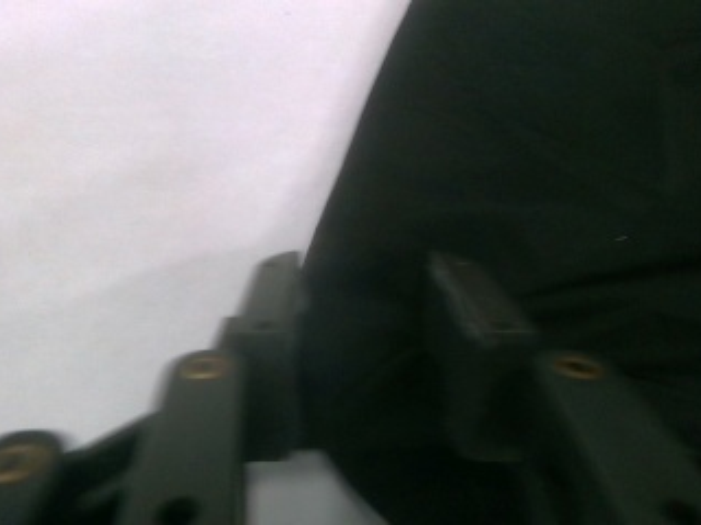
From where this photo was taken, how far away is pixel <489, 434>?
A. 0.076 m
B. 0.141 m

A.

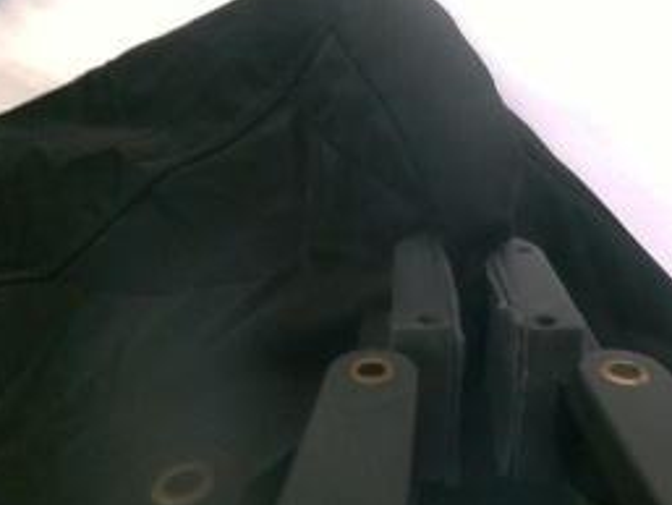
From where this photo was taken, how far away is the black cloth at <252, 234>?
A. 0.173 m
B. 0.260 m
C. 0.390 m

A.

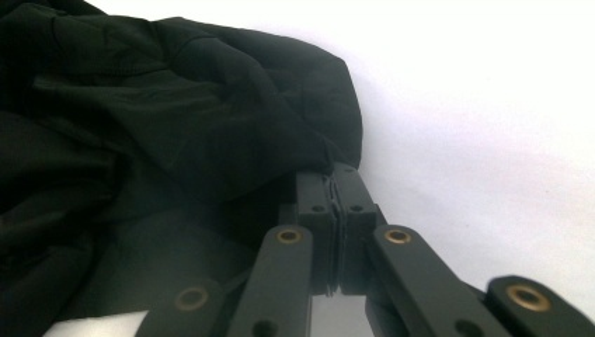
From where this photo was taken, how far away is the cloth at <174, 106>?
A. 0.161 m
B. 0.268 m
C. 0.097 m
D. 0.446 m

A.

